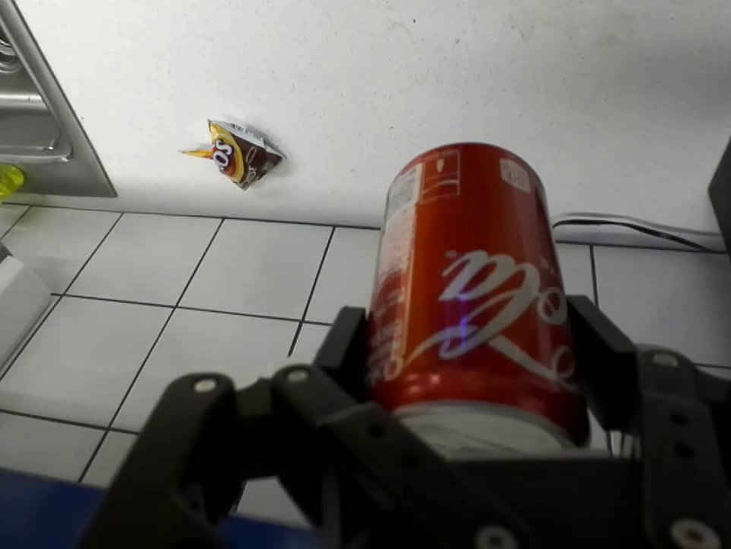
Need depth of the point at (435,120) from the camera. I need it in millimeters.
Approx. 748 mm

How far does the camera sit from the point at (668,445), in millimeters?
Approx. 92 mm

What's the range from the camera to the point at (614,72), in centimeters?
Approx. 64.9 cm

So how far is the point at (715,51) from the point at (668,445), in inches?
Approx. 26.4 in

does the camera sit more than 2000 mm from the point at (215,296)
No

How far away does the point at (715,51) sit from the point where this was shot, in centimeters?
Approx. 61.0 cm

